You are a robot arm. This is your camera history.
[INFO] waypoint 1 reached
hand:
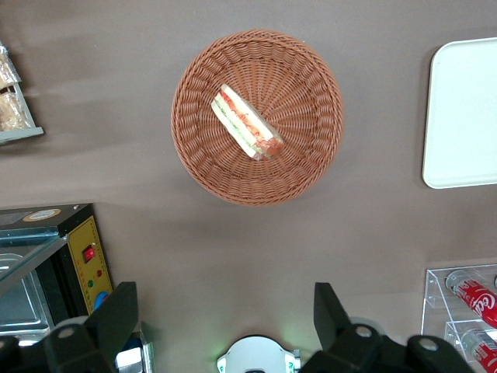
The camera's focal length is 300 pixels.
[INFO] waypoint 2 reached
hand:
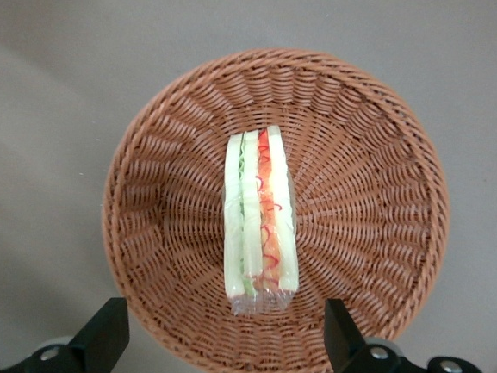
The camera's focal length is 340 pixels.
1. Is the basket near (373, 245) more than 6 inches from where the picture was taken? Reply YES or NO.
YES
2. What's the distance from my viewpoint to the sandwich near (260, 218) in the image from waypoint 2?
Somewhere near 9.3 inches.
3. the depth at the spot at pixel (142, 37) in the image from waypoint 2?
The depth is 12.6 inches.
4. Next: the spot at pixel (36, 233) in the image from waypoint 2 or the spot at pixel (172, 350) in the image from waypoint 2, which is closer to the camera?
The spot at pixel (172, 350) in the image from waypoint 2, it seems.
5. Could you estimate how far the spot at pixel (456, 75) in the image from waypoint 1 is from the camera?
About 21.2 inches from the camera.
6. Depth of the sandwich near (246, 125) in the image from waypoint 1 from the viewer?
Estimated at 18.3 inches.
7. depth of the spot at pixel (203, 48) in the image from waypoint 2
Maybe 12.6 inches.
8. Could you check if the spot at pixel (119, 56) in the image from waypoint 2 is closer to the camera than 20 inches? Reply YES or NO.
YES
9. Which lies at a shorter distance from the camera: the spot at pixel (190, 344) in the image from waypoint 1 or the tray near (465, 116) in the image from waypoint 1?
The tray near (465, 116) in the image from waypoint 1 is nearer.
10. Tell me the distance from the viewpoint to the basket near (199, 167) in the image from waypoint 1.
The camera is 21.7 inches from the basket near (199, 167) in the image from waypoint 1.
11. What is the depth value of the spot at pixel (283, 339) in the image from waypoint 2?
12.6 inches from the camera.
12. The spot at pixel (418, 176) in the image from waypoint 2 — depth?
It's 11.0 inches away.
